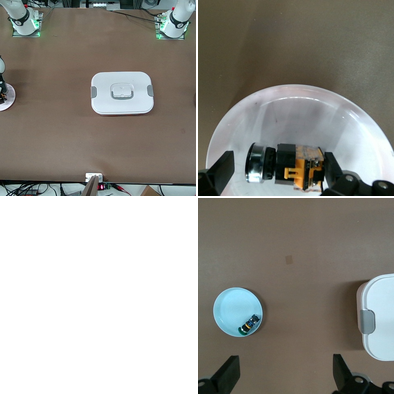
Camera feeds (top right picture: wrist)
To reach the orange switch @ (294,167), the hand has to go right.
